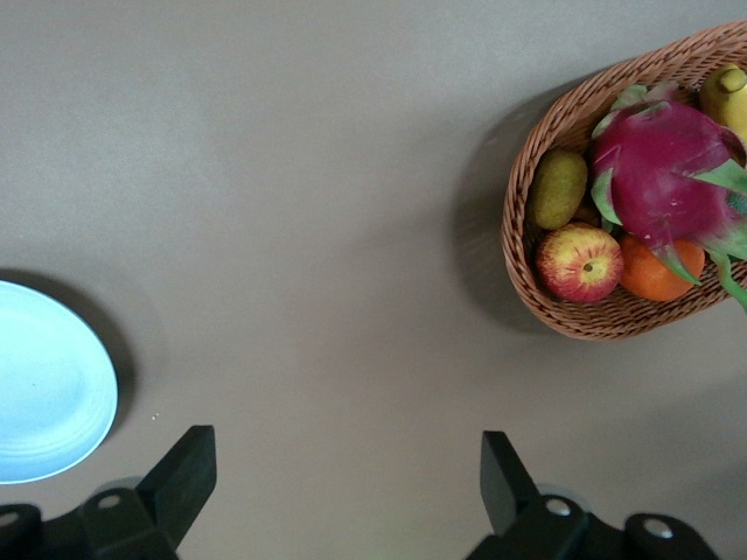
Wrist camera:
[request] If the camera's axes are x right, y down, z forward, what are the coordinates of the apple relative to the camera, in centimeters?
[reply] (17.2, -1.9, 38.3)
